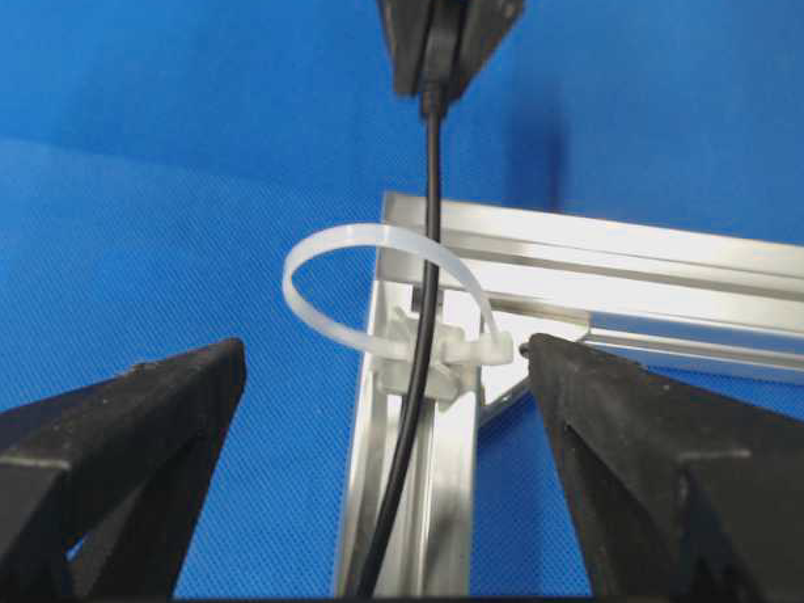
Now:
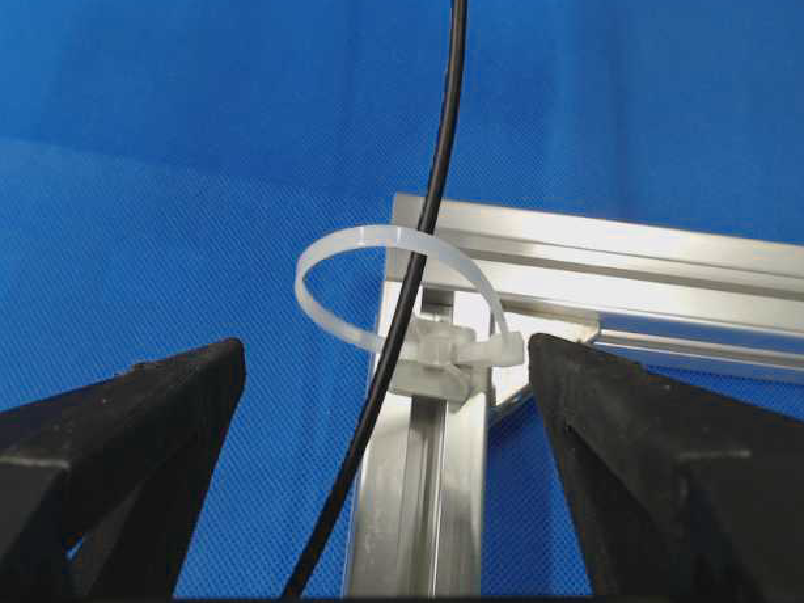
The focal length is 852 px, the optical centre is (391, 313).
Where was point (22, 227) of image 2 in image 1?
[12, 226]
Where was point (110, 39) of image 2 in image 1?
[101, 39]
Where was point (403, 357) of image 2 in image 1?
[393, 356]
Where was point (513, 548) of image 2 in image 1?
[503, 547]
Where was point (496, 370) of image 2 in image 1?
[486, 369]
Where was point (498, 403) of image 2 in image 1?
[487, 402]
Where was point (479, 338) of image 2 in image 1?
[469, 337]
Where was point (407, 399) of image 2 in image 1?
[397, 398]
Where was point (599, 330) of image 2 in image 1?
[588, 330]
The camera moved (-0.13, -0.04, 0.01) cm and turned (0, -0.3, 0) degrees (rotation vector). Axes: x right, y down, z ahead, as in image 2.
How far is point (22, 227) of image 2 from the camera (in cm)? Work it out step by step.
Match in image 1: (12, 226)
Lens distortion: small
Corrected for the turn = (12, 226) rotated by (0, 0.3, 0) degrees = (17, 226)
Shift in x = 17 - 22 = -5 px, too small to triangulate
Depth ~ 24.1 cm
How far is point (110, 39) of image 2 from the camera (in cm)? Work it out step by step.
Match in image 1: (101, 39)
Lens distortion: small
Corrected for the turn = (101, 39) rotated by (0, 0.3, 0) degrees = (106, 39)
Shift in x = 106 - 110 = -4 px, too small to triangulate
Depth ~ 27.6 cm
